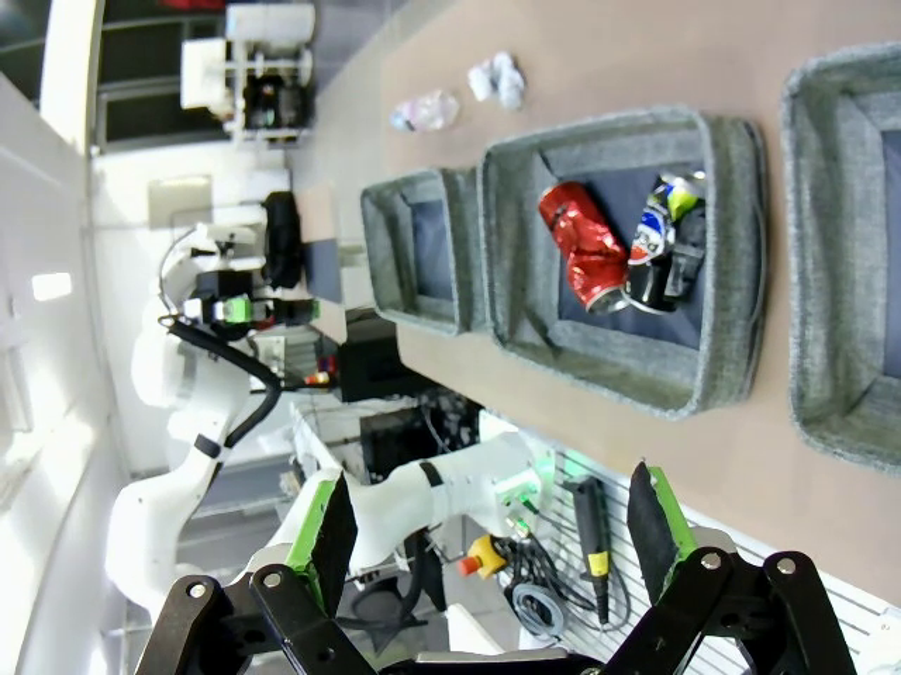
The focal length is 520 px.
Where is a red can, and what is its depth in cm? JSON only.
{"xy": [586, 239], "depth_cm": 45.8}
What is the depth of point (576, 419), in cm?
57.4
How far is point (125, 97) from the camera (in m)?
4.573
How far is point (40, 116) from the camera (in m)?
3.149
